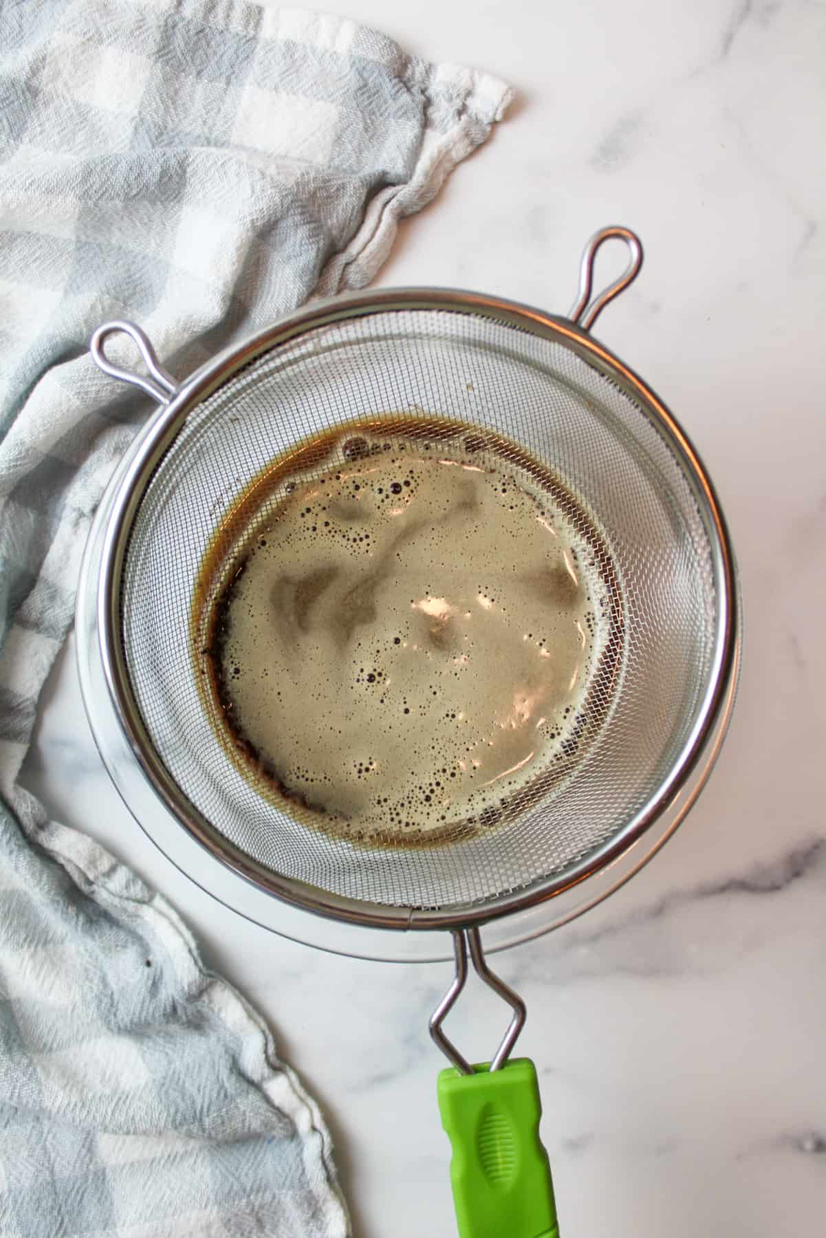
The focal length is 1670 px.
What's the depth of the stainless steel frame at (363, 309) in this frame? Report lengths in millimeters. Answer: I'd say 499 millimeters.
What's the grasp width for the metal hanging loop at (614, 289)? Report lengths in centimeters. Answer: Somewhere near 1.5 centimeters.
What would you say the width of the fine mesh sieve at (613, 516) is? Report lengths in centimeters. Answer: 23.7 centimeters wide.
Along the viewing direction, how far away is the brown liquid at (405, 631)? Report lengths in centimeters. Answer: It's about 56.5 centimeters away.
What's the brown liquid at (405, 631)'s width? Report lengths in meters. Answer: Probably around 0.143 meters.
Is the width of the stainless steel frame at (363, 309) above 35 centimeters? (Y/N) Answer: N
